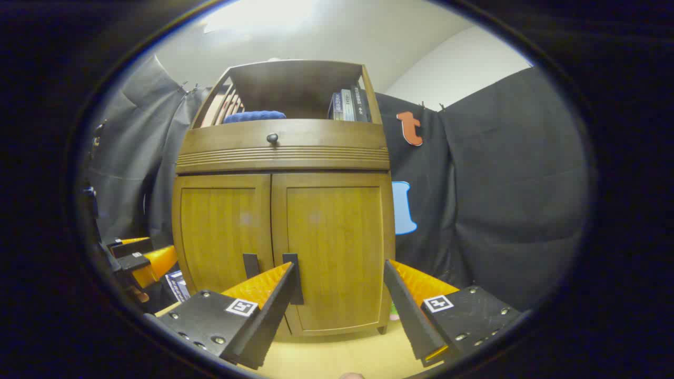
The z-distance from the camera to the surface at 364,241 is 14 inches.
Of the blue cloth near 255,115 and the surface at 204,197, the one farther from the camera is the blue cloth near 255,115.
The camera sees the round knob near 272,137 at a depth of 13 inches.
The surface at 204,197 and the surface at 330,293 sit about 15 inches from each other.
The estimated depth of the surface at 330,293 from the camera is 13 inches.
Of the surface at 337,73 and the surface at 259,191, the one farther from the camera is the surface at 337,73.
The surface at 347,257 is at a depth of 14 inches.
